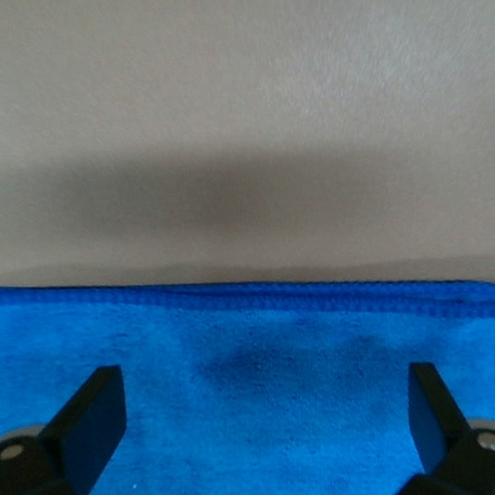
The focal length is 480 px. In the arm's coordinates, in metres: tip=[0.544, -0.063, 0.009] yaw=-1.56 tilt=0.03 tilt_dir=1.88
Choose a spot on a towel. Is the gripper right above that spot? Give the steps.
Towel: pixel (266, 388)
Where the gripper would land: (269, 357)
Offset right in the picture: about -0.001 m
Offset up in the picture: about -0.012 m
Picture right, in the arm's axes = (cos(yaw), sin(yaw)) = (cos(-1.56), sin(-1.56)) = (0.011, -1.000)
Picture up, in the arm's axes = (-sin(yaw), cos(yaw)) = (1.000, 0.011)
Move = offset right * picture right + offset up * picture up = -0.001 * (0.011, -1.000) + (-0.012) * (1.000, 0.011) = (-0.012, 0.001) m
Goal = tip + move = (0.544, -0.063) + (-0.012, 0.001) = (0.532, -0.062) m
Length of the move = sqrt((-0.012)^2 + 0.001^2) = 0.012 m
Lined up (within 0.02 m)? 0.012 < 0.02, so yes
